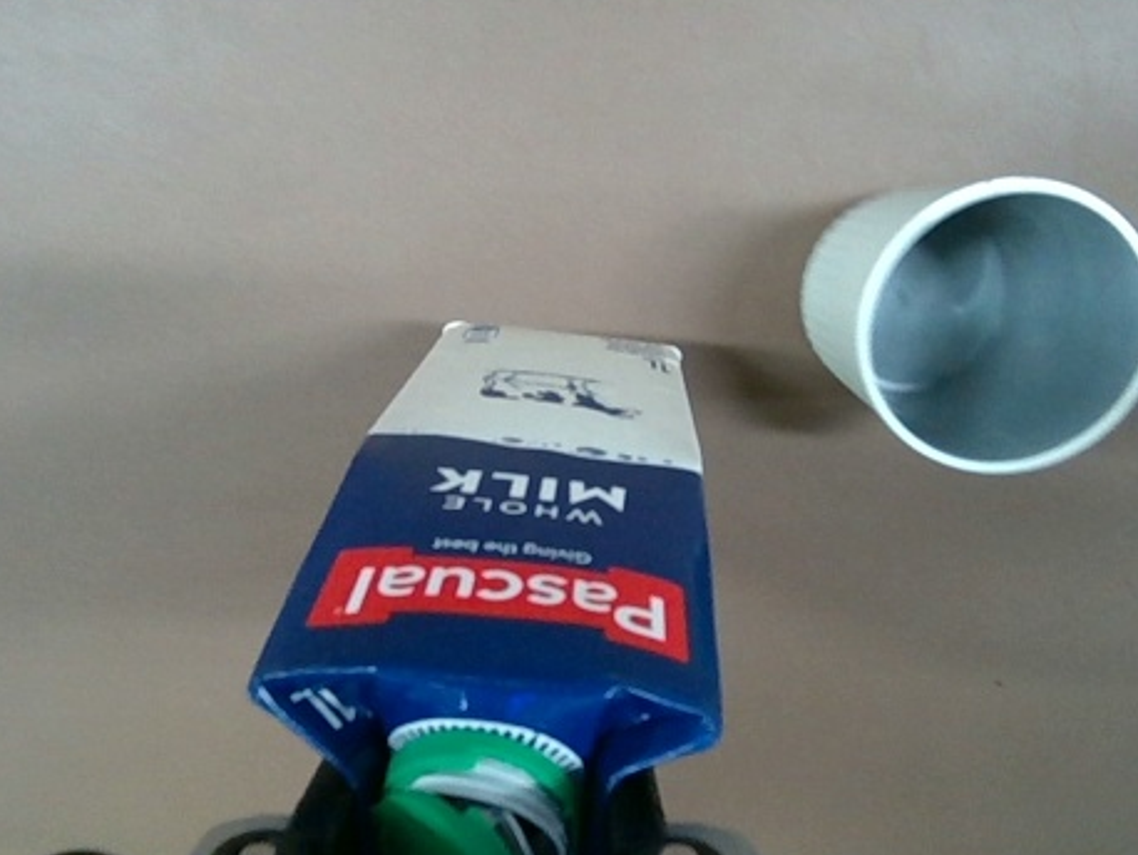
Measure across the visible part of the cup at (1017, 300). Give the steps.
Physical size ≈ 8.2 cm
Edge pixels: (864, 401), (1130, 227)
Size in pixels = √((1130 - 864)² + (401 - 227)²) = 318 px
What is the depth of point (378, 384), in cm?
37.5
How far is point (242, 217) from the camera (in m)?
0.361
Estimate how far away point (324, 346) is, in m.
0.373
